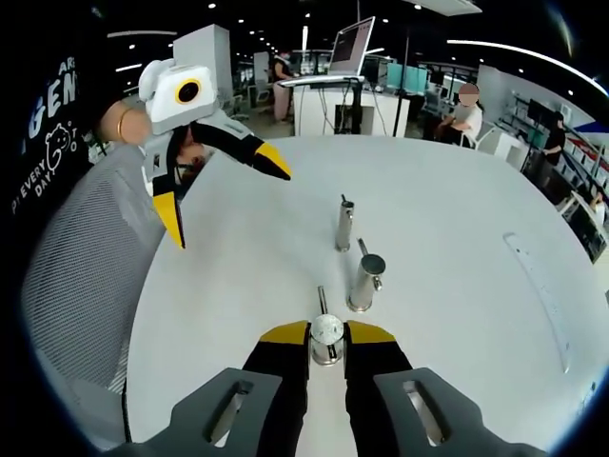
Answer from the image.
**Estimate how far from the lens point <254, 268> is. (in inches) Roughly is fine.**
9

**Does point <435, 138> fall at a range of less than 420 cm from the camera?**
Yes.

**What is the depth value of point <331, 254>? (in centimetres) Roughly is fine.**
23

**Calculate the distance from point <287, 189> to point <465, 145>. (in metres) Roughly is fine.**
2.39

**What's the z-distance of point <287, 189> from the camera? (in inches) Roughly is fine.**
13

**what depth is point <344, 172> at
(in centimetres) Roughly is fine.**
37

